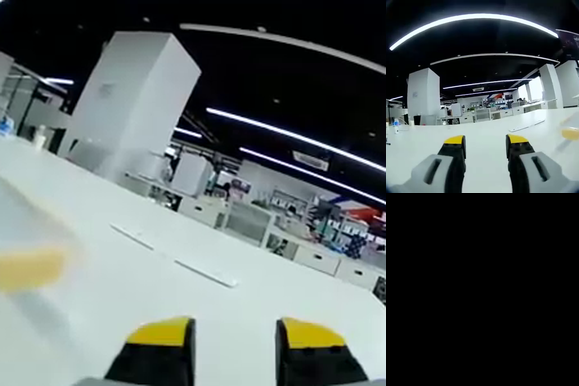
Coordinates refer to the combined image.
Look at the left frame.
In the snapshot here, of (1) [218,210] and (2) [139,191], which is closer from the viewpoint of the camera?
(1) [218,210]

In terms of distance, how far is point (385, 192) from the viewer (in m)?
3.942

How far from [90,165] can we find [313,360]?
1990 mm

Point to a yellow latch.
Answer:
(25,266)

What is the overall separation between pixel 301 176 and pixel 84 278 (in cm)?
458.2

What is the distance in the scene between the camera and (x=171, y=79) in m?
3.396

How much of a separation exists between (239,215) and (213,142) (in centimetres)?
284.1

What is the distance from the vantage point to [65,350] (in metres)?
0.163

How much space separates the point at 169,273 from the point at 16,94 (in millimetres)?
6104

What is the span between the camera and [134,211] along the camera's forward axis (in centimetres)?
82.4

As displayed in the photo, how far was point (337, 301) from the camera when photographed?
0.570 m

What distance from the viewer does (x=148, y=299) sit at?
0.311m

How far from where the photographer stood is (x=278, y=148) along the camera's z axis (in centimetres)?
448.8

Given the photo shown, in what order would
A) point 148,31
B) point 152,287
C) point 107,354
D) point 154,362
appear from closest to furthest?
point 154,362
point 107,354
point 152,287
point 148,31

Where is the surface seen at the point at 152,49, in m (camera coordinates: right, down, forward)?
(-0.564, -1.783, 3.040)

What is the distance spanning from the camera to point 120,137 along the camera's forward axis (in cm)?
300.0

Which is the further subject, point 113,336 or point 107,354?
point 113,336

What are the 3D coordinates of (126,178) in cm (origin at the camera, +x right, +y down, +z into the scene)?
(-81.0, -18.1, 324.0)
